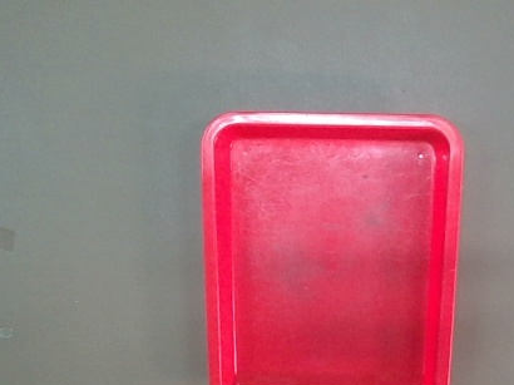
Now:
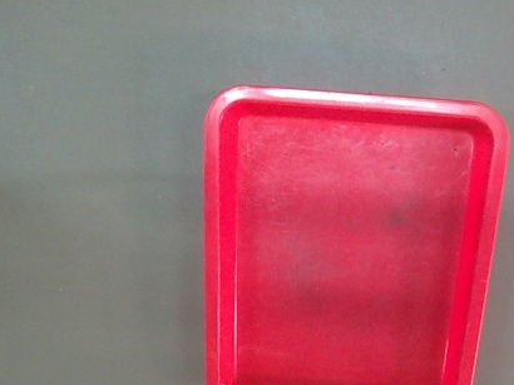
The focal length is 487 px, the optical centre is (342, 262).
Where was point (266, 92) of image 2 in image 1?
[253, 116]
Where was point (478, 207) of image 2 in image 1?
[442, 206]
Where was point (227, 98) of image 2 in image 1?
[220, 123]
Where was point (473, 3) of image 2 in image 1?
[424, 34]
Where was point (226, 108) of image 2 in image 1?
[219, 132]
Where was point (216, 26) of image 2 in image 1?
[208, 65]
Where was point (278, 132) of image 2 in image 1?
[265, 151]
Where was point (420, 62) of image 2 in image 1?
[383, 85]
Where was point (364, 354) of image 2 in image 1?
[351, 346]
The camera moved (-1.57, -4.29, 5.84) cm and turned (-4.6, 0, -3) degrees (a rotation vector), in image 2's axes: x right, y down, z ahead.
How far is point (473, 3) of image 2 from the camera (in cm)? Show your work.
Match in image 1: (424, 34)
Lens distortion: small
Without the rotation = (424, 34) rotated by (4.6, 0, 3) degrees = (441, -11)
Shift in x = 441 − 473 = -32 px
Pixels from centre = 441 − 342 = 99 px
Depth = (focal length × move right − pixels from centre × move ahead) / shift = (487 × (-1.57) − 99 × 5.84) / (-32) = (-764.59 − 578.16) / (-32) = -1342.75 / (-32) = 42.0 cm
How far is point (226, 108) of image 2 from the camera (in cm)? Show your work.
Match in image 1: (219, 132)
Lens distortion: small
Without the rotation = (219, 132) rotated by (4.6, 0, 3) degrees = (224, 83)
Shift in y = 83 − 108 = -25 px
Pixels from centre = 83 − 262 = -179 px
Depth = (focal length × move down − pixels from centre × move ahead) / shift = (487 × (-4.29) − (-179) × 5.84) / (-25) = (-2089.23 − (-1045.36)) / (-25) = -1043.87 / (-25) = 41.8 cm
